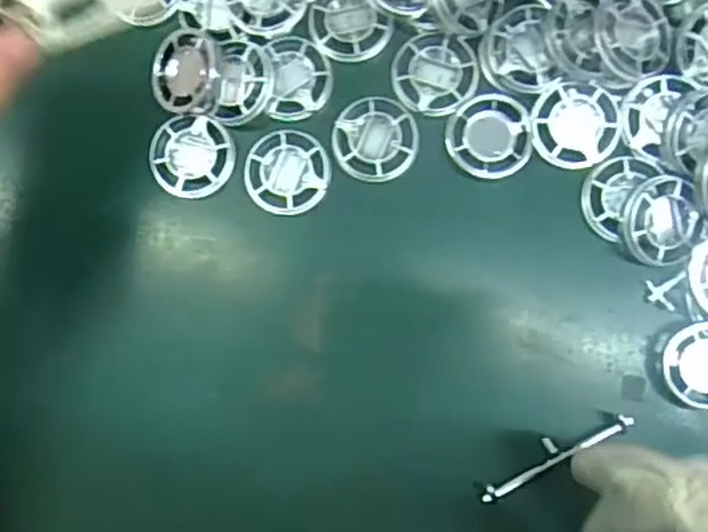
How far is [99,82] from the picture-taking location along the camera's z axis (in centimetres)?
42.2

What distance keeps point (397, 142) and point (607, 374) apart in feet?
0.46

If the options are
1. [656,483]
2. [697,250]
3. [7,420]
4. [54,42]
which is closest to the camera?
[656,483]

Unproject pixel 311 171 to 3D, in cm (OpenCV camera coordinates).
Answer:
(-1.9, -4.4, 34.7)

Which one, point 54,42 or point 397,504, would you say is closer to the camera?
point 54,42

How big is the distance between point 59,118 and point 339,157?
0.589 ft

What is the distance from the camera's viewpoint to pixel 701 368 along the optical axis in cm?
32.6

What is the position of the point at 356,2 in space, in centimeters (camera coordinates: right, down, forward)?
(0.1, -12.5, 35.5)

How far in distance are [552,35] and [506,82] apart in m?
0.03

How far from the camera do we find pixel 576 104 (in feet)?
1.12

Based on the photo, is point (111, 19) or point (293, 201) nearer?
point (111, 19)

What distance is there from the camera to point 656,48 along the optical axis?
331mm

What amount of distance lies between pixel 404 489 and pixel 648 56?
22.2 cm

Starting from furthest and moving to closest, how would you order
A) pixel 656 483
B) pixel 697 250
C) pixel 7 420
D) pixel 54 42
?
pixel 7 420, pixel 697 250, pixel 54 42, pixel 656 483

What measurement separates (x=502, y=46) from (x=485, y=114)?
32mm

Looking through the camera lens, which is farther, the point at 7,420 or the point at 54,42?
the point at 7,420

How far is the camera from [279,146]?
349 millimetres

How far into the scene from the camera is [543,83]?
34.0cm

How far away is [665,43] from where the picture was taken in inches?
13.02

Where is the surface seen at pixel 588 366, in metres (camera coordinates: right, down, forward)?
(0.106, 0.046, 0.340)

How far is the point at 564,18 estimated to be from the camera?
32.8 cm

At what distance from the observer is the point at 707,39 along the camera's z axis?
0.33 meters

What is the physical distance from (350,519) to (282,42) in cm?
22.4
